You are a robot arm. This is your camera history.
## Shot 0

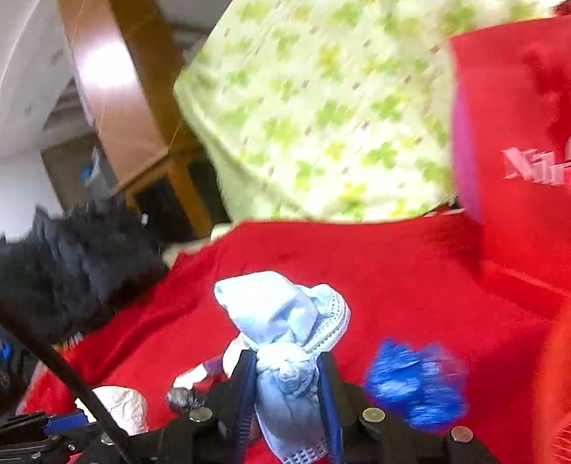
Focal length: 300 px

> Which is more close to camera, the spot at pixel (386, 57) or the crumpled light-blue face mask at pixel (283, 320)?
The crumpled light-blue face mask at pixel (283, 320).
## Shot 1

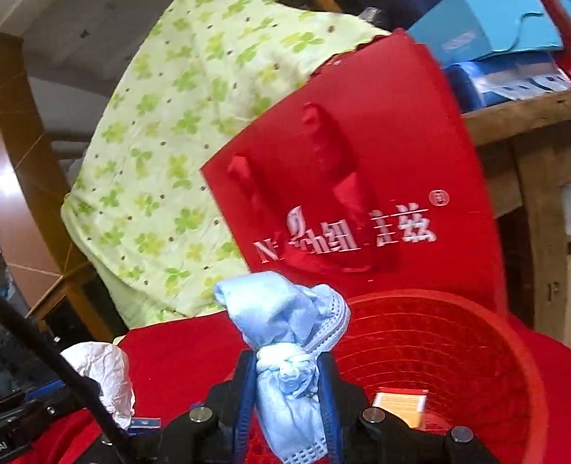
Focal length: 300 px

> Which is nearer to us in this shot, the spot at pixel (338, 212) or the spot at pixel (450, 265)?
The spot at pixel (450, 265).
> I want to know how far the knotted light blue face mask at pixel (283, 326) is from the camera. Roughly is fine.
128 mm.
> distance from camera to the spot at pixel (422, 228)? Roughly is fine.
209 mm.
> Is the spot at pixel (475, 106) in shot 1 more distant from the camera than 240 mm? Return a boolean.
True
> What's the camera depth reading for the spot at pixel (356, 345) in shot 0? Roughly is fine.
358 mm.
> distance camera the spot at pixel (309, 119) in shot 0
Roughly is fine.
966 mm.
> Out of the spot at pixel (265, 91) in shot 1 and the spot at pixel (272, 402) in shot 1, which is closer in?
The spot at pixel (272, 402) in shot 1.
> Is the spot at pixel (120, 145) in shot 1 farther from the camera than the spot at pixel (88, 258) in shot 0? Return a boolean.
True
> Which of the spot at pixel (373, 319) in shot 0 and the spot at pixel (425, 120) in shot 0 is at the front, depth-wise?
The spot at pixel (373, 319) in shot 0.
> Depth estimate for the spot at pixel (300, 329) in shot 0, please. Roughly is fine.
113 mm.
